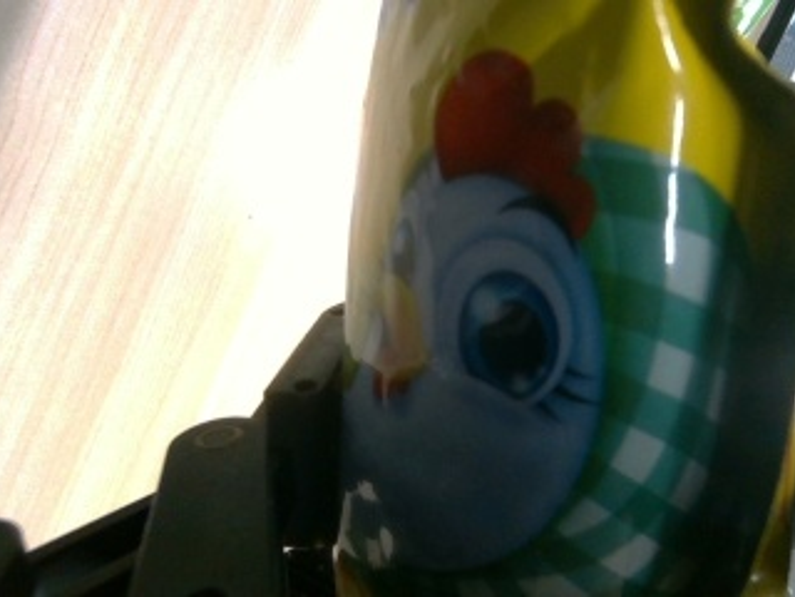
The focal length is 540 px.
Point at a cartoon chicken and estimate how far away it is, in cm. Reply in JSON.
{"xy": [473, 391], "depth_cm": 6.5}
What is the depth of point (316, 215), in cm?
27.9
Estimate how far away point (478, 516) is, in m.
0.067
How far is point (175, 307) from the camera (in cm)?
21.8
